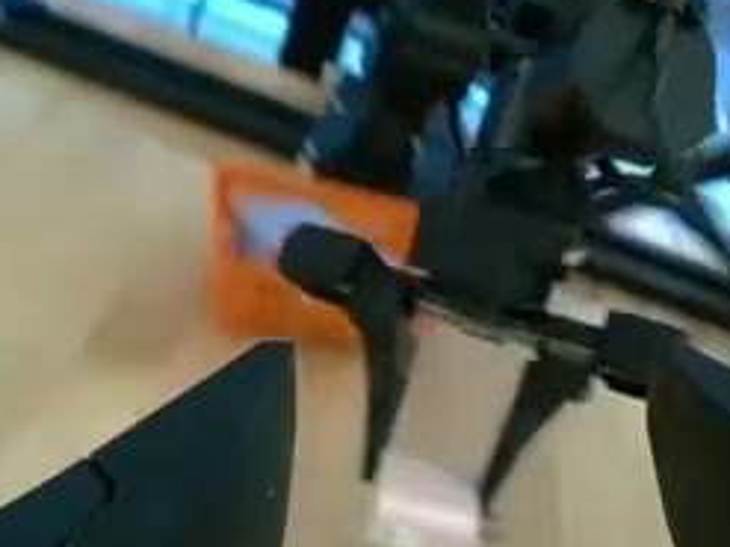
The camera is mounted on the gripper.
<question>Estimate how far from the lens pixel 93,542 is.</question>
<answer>Close to 64 mm.</answer>
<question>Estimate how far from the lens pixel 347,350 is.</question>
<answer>Close to 613 mm.</answer>
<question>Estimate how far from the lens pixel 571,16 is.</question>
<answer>Close to 420 mm.</answer>
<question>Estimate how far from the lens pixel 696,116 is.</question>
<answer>Close to 379 mm.</answer>
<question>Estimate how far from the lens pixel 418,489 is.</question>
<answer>Close to 419 mm.</answer>
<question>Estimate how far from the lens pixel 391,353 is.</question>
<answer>Close to 428 mm.</answer>
